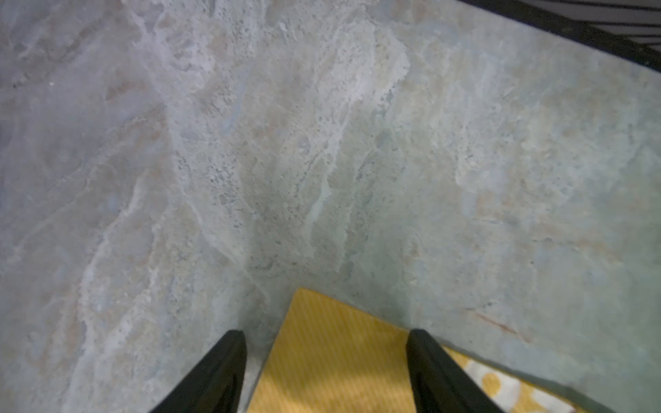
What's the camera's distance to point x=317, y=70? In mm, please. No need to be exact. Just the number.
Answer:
109
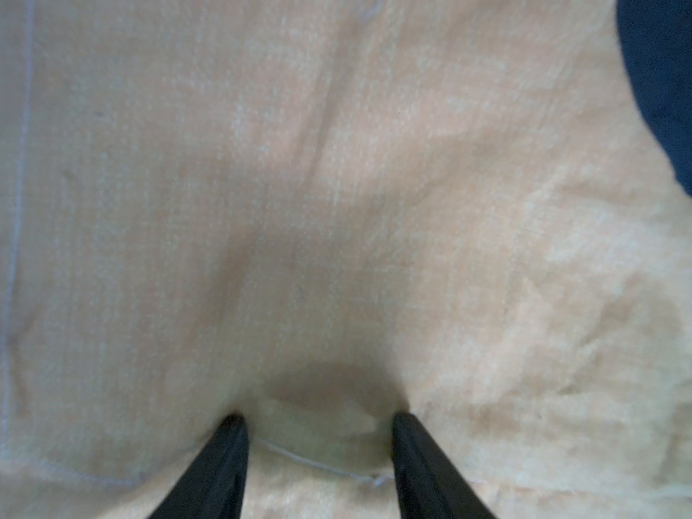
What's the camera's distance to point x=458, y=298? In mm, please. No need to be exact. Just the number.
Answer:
97
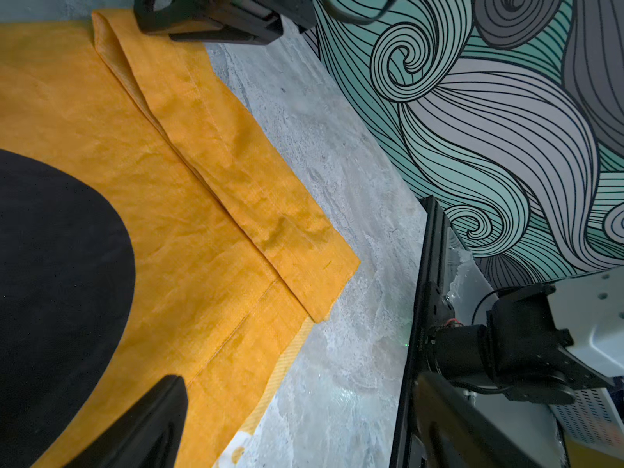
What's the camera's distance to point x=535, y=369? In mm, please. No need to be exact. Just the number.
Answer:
256
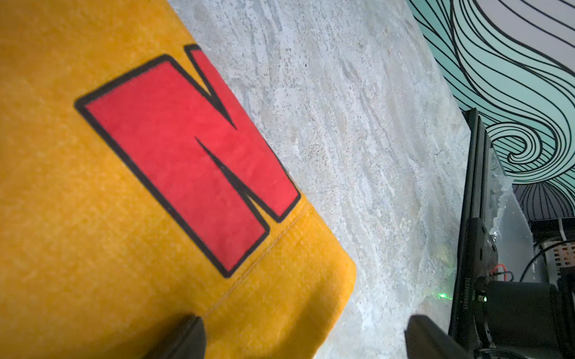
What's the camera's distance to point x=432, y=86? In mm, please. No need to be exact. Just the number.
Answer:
309
